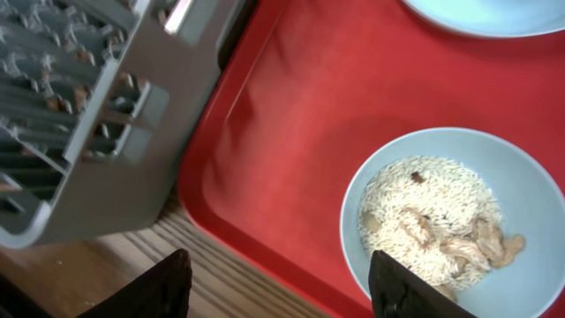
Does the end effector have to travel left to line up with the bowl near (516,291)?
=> no
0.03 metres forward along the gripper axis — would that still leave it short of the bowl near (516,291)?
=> yes
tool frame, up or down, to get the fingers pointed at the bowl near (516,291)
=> down
